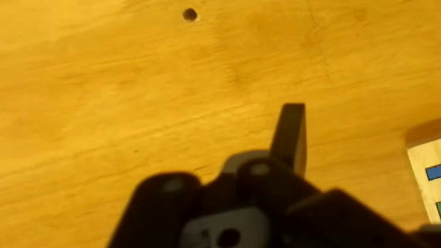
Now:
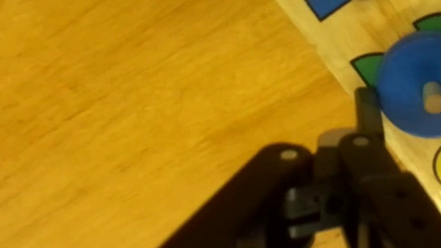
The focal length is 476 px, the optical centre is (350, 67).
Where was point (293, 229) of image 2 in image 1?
on the gripper
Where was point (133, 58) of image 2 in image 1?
[320, 175]
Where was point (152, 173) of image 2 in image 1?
hidden
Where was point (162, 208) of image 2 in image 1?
out of view
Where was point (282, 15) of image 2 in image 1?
[406, 177]
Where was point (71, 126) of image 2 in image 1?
hidden
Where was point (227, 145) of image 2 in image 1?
hidden
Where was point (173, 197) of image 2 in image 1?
out of view
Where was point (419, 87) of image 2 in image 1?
out of view
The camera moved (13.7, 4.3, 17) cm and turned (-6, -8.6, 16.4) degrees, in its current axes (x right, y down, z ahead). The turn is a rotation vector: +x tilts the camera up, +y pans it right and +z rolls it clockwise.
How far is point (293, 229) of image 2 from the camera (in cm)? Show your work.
Same point in image 1: it moves with the camera, so can't triangulate
Depth by eye ≈ 11.5 cm
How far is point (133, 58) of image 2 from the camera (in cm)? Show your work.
Same point in image 1: (320, 175)
Lens distortion: small
Corrected for the turn = (320, 175) rotated by (6, 8.6, -16.4) degrees = (415, 119)
Disparity in x = 415 - 133 = 282 px
Pixels from centre = 415 - 350 = 65 px
Depth = (focal length * move right - pixels from centre * move ahead) / disparity = (476 * 13.7 - 65 * 17) / 282 = (6521.2 - 1105) / 282 = 5416.2 / 282 = 19.2 cm
